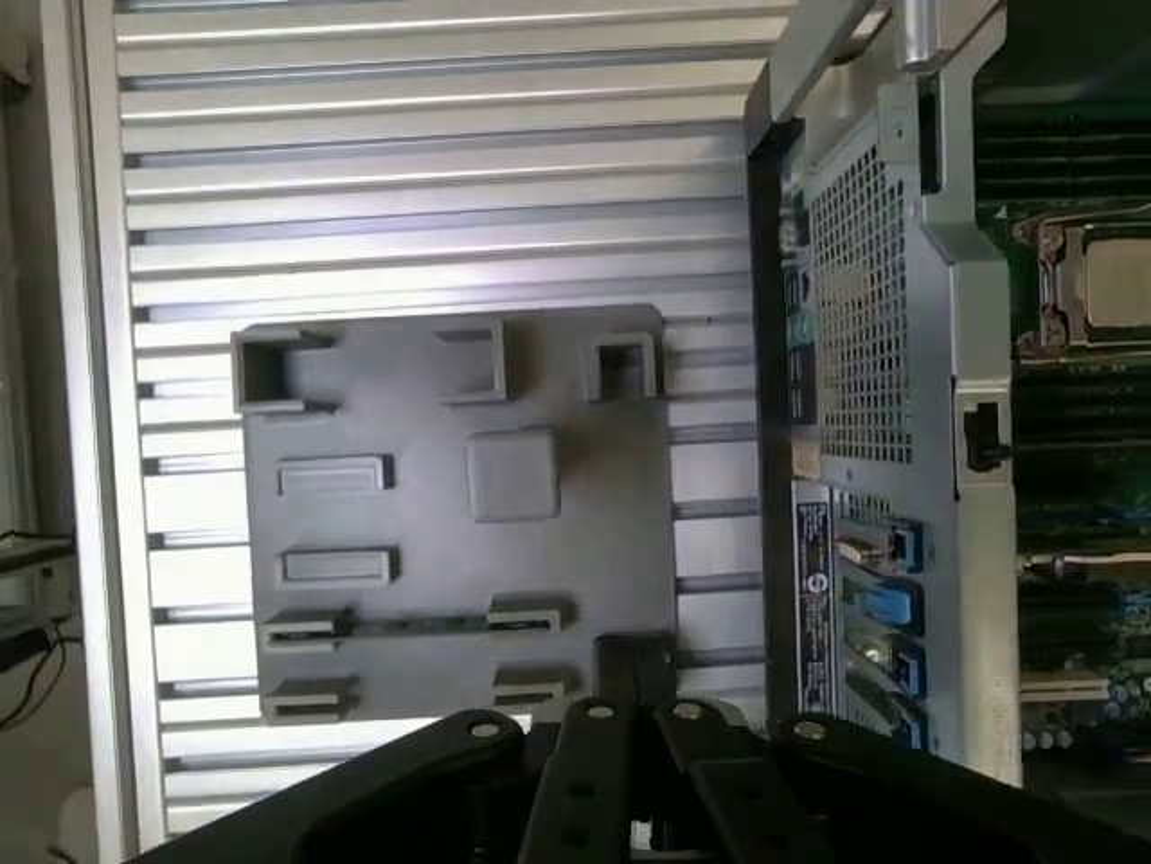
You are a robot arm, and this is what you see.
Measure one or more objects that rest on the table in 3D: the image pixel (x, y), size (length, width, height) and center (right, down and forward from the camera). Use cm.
- gray plastic board: [446, 513], [21.6, 20.1, 14.5], [-5.9, 4.1, 29.8] cm

